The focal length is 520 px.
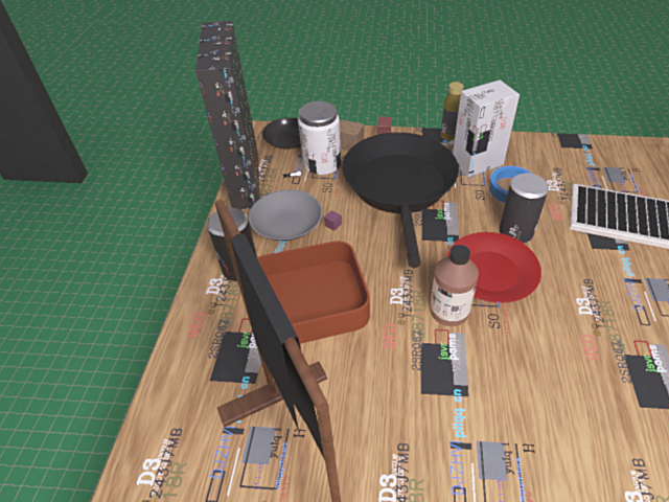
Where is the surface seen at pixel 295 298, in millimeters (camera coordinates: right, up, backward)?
(-66, -81, -896)

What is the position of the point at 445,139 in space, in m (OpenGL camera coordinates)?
(0.258, 0.258, -1.194)

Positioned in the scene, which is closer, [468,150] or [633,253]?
[633,253]

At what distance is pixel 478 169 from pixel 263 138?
1.569 feet

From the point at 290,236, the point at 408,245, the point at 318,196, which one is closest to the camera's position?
the point at 408,245

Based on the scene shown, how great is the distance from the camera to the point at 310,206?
3.395 ft

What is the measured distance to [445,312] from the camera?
81.8 centimetres

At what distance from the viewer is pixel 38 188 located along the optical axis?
211.6cm

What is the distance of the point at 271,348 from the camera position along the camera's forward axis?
18.37 inches

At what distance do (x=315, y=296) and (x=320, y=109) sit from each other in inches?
15.59

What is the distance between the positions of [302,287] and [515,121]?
69.18 inches

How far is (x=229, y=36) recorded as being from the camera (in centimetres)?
92.4

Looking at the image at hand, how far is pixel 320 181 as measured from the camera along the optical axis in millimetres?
1111

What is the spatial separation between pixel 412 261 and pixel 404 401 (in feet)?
0.736

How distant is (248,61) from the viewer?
2769 millimetres

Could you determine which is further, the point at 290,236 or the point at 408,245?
the point at 290,236

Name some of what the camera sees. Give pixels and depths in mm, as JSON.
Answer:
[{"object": "bottle", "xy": [454, 287], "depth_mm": 770}, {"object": "box", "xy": [228, 112], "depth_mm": 902}, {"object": "bin", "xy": [320, 289], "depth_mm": 907}]

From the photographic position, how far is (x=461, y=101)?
102.5cm
